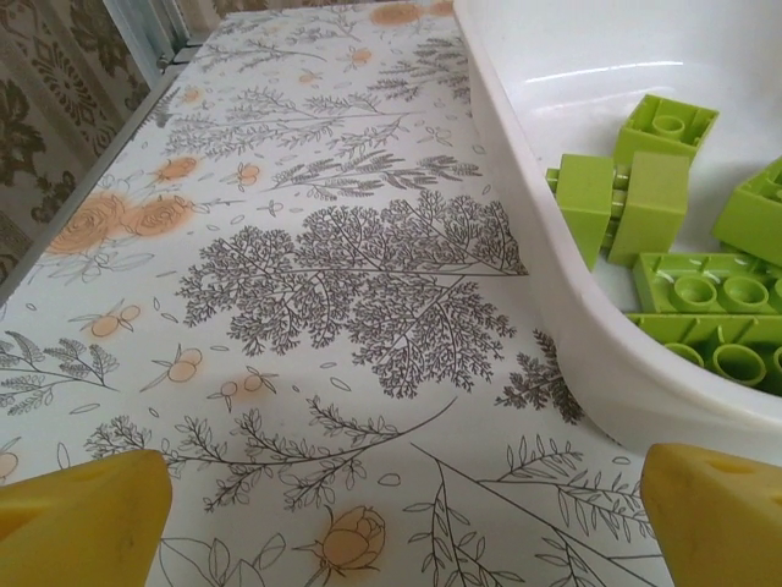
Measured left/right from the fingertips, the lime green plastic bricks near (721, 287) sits 11.0 centimeters right.
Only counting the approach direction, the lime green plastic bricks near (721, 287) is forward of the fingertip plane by 7.8 centimeters.
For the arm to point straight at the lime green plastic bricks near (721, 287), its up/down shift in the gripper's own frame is 0.3 centimeters up.
